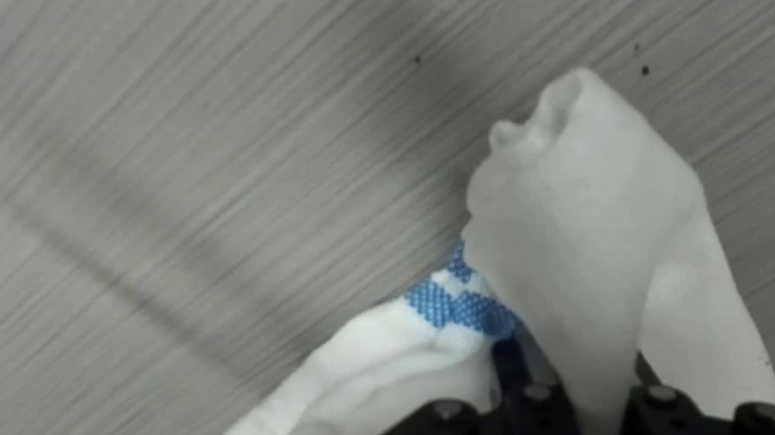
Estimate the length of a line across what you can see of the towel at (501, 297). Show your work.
Actual size ≈ 12.1 cm
Edge pixels: (299, 368), (713, 224)
Size in pixels = sqrt((713 - 299)^2 + (368 - 224)^2) = 438 px
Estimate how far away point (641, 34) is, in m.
0.14
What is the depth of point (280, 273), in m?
0.18
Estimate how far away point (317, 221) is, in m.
0.17
